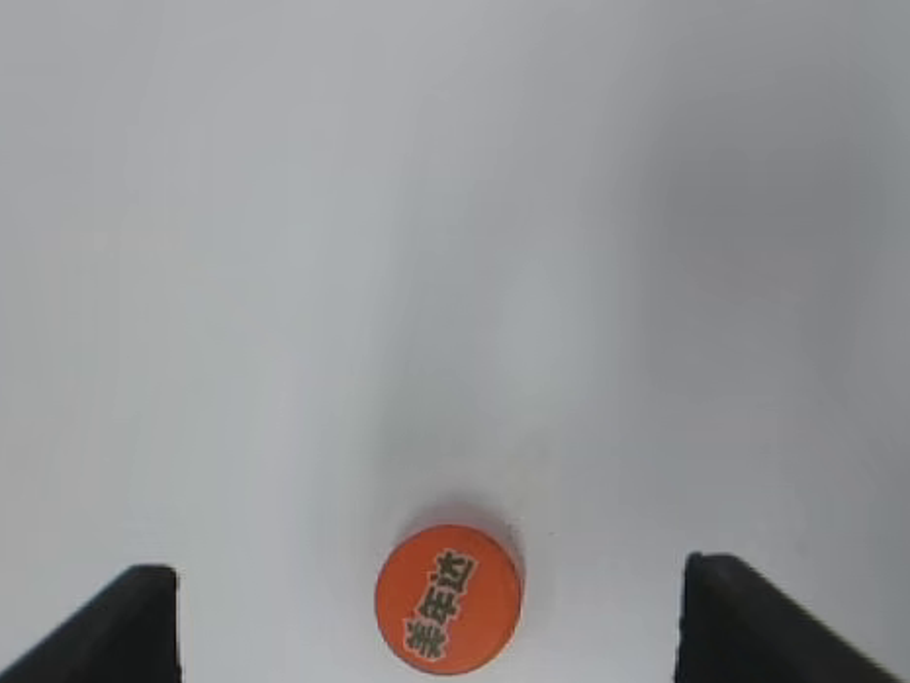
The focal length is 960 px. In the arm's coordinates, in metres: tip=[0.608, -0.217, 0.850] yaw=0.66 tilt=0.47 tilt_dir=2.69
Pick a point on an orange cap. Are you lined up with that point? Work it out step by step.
Orange cap: pixel (447, 588)
Going straight down, the gripper lands at: (502, 559)
Offset right in the image ~ -0.010 m
Offset up in the image ~ -0.005 m
Image right, in the arm's axes = (cos(yaw), sin(yaw)) = (cos(0.66), sin(0.66)) = (0.790, 0.613)
Image up, in the arm's axes = (-sin(yaw), cos(yaw)) = (-0.613, 0.790)
Move = offset right * image right + offset up * image up = -0.010 * (0.790, 0.613) + (-0.005) * (-0.613, 0.790) = (-0.005, -0.010) m
Goal = tip + move = (0.608, -0.217) + (-0.005, -0.010) = (0.603, -0.227) m
Distance to move = sqrt((-0.005)**2 + (-0.010)**2) = 0.011 m
Lined up (within 0.02 m)? 0.011 < 0.02, so yes
